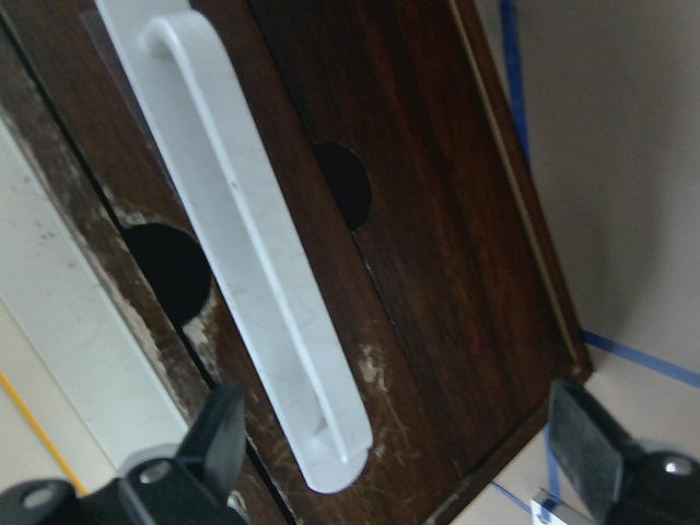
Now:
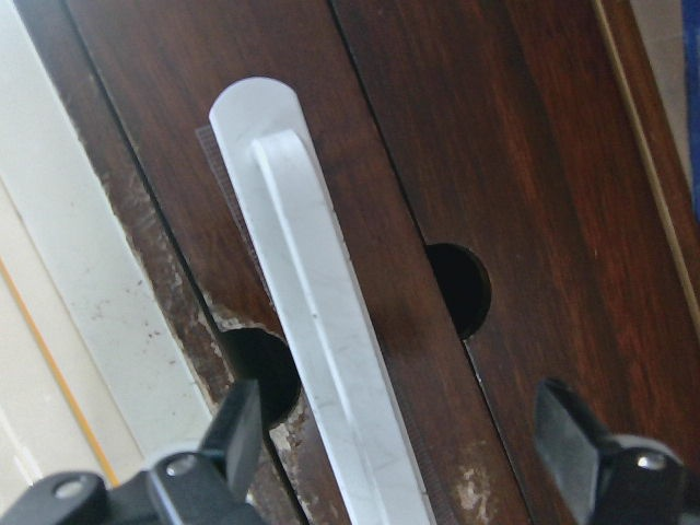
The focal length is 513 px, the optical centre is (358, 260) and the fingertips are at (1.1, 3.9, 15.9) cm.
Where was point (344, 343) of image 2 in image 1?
[263, 210]
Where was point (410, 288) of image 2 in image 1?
[303, 183]
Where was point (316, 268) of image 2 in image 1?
[231, 138]
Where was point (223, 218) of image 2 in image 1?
[117, 109]
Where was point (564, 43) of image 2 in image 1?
out of view
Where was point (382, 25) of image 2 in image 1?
out of view
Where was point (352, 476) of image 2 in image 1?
[270, 358]
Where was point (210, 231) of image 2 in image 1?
[104, 121]
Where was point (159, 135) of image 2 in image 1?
[39, 16]
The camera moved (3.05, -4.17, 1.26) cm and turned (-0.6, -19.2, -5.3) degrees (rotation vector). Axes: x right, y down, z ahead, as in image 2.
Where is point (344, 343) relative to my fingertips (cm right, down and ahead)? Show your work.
In image 1: (263, 210)
Lens distortion: small
Without the rotation = (263, 210) rotated by (0.6, 19.2, 5.3) degrees = (442, 204)
Disparity in y = 204 − 343 = -139 px
Pixels from centre = 204 − 260 = -56 px
Depth = (focal length × move down − pixels from centre × move ahead) ÷ disparity = (513 × (-4.17) − (-56) × 1.26) ÷ (-139) = (-2139.21 − (-70.56)) ÷ (-139) = -2068.65 ÷ (-139) = 14.9 cm
Right of the camera = (x − centre x) × depth ÷ focal length = (344 − 358) × 14.9 ÷ 513 = -0.4 cm
Down from the camera = (y − centre y) × depth ÷ focal length = (343 − 260) × 14.9 ÷ 513 = 2.4 cm
From the fingertips = (right, down, depth) − fingertips = (-0.4, 2.4, 14.9) − (1.1, 3.9, 15.9) = (-1.5, -1.5, -1.0) cm
Between the fingers? maybe
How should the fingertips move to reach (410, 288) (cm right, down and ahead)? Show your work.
In image 1: (303, 183)
Lens distortion: small
Without the rotation = (303, 183) rotated by (0.6, 19.2, 5.3) degrees = (485, 179)
Disparity in y = 179 − 288 = -109 px
Pixels from centre = 179 − 260 = -81 px
Depth = (focal length × move down − pixels from centre × move ahead) ÷ disparity = (513 × (-4.17) − (-81) × 1.26) ÷ (-109) = (-2139.21 − (-102.06)) ÷ (-109) = -2037.15 ÷ (-109) = 18.7 cm
Right of the camera = (x − centre x) × depth ÷ focal length = (410 − 358) × 18.7 ÷ 513 = 1.9 cm
Down from the camera = (y − centre y) × depth ÷ focal length = (288 − 260) × 18.7 ÷ 513 = 1.0 cm
From the fingertips = (right, down, depth) − fingertips = (1.9, 1.0, 18.7) − (1.1, 3.9, 15.9) = (0.8, -2.9, 2.8) cm
Between the fingers? no
